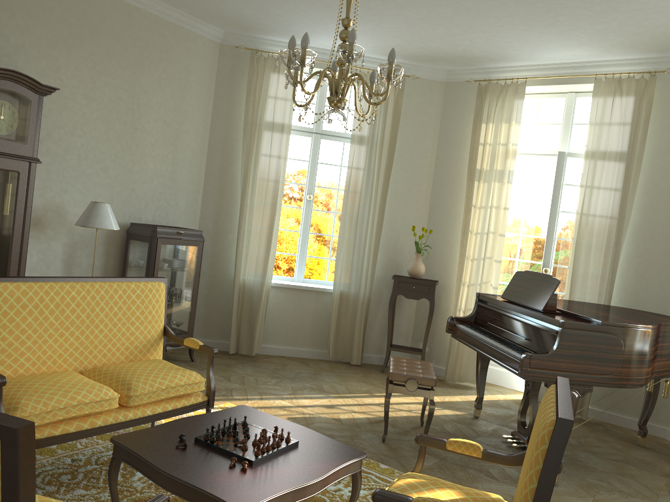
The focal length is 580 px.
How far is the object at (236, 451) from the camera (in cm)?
283.2
